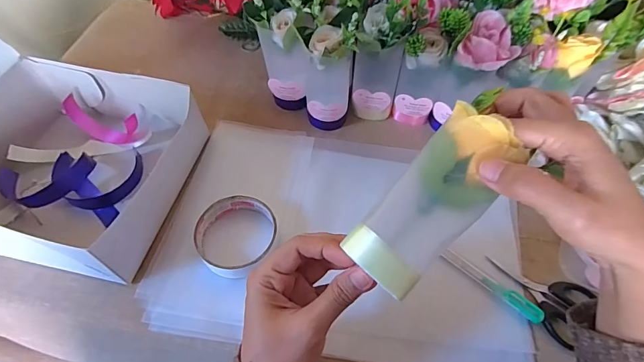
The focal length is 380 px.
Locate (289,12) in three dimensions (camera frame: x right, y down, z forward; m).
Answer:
(-0.036, -0.188, 0.426)

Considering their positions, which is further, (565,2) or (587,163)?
(565,2)

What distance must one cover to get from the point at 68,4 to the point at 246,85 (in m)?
0.443

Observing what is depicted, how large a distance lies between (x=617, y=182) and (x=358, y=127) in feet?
1.046

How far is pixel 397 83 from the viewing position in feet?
1.552

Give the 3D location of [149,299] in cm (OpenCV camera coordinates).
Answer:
(-16.2, 11.3, 36.3)

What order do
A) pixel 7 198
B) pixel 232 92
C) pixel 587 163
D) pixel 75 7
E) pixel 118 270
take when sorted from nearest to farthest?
pixel 587 163, pixel 118 270, pixel 7 198, pixel 232 92, pixel 75 7

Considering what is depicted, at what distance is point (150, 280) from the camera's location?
37.4 centimetres

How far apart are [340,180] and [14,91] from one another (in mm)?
377

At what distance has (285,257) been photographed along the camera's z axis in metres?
0.254

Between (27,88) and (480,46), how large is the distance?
50.4 cm

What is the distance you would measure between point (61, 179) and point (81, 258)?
0.377 feet

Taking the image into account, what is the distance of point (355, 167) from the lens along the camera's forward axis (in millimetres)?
452

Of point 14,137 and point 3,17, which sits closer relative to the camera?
point 14,137

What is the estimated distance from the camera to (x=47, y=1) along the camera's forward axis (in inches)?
27.75

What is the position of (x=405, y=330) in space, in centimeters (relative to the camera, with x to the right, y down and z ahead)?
(7.9, 14.1, 35.2)

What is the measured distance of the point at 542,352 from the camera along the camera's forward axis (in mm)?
338

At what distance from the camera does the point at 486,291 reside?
14.39 inches

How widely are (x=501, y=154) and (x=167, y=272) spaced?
0.322 metres

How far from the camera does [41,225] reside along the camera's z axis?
1.347 feet

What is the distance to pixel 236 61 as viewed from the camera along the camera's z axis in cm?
56.7

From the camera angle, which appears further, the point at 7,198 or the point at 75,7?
the point at 75,7

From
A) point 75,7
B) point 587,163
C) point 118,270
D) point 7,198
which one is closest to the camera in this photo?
point 587,163
